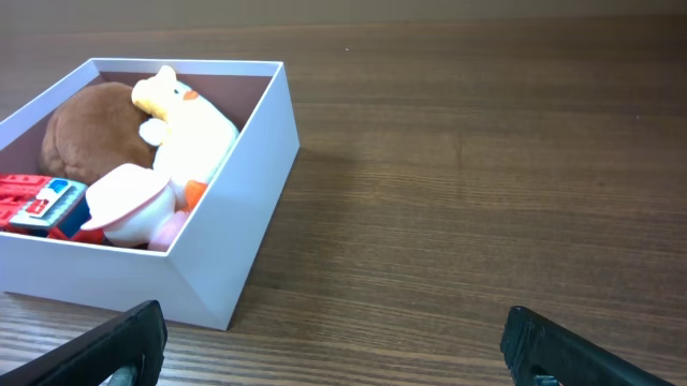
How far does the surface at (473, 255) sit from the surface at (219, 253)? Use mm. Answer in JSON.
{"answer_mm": 178}
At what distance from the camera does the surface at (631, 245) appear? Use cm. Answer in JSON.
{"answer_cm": 25.4}
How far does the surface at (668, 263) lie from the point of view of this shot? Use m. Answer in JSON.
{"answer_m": 0.242}
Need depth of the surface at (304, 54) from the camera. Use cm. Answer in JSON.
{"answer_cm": 49.9}
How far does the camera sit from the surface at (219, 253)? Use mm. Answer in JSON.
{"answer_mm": 212}
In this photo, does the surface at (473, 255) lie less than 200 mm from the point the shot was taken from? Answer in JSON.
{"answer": false}
